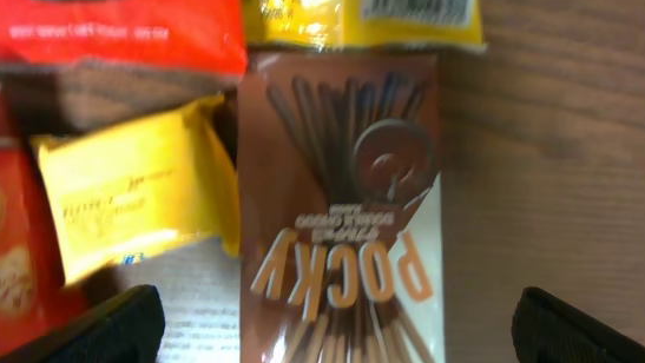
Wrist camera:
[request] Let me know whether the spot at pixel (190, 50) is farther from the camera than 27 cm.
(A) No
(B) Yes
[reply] (A) No
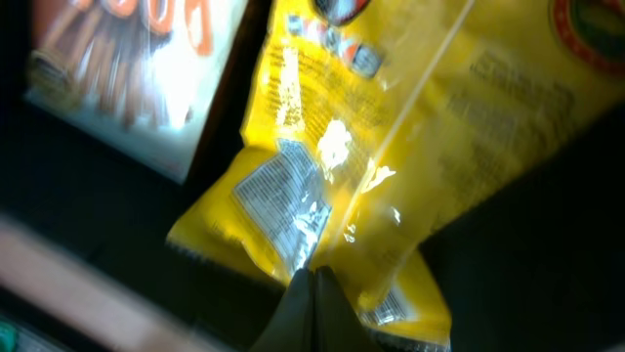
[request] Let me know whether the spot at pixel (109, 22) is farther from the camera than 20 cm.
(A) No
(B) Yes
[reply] (A) No
